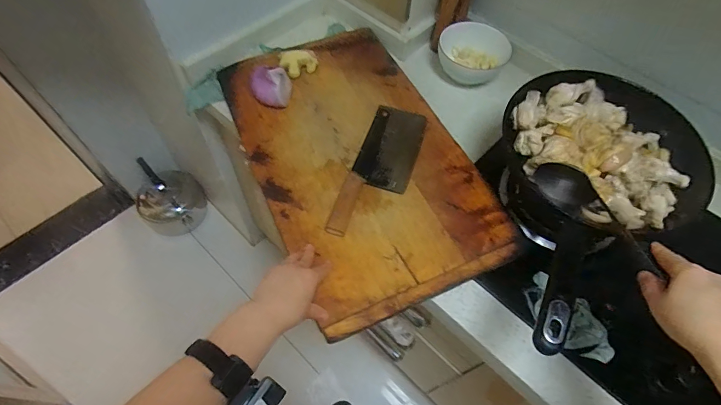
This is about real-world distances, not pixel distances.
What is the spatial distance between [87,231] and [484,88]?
166.3 centimetres

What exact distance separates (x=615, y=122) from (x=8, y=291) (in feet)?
6.92

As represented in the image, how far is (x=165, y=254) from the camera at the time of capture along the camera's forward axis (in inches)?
64.82

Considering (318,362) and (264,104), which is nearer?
(264,104)

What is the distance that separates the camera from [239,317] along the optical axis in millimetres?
425

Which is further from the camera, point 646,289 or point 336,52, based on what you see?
point 336,52

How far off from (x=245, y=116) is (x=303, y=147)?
14.4cm

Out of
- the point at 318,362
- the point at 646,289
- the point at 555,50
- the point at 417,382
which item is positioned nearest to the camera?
the point at 646,289

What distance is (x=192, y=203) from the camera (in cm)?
153.0

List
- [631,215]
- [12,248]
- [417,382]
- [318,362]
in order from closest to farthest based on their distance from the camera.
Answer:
1. [631,215]
2. [417,382]
3. [318,362]
4. [12,248]

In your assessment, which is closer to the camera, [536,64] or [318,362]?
[536,64]

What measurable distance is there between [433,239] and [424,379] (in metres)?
0.76

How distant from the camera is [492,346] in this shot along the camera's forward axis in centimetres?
60.1

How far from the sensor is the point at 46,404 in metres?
1.26

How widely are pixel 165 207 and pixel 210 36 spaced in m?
0.93

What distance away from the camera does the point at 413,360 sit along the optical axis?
1.20 m

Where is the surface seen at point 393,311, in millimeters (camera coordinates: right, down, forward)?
(47, 157, 570)

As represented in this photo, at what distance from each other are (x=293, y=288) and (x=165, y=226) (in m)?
1.36

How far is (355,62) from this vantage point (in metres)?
0.85

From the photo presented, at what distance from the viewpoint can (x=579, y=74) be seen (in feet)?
2.21

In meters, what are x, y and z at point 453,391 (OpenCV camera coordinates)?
(0.315, 0.638, 1.329)

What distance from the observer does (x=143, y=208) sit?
1589 millimetres

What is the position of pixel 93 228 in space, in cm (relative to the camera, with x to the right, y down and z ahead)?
(-113.7, 11.1, 167.9)
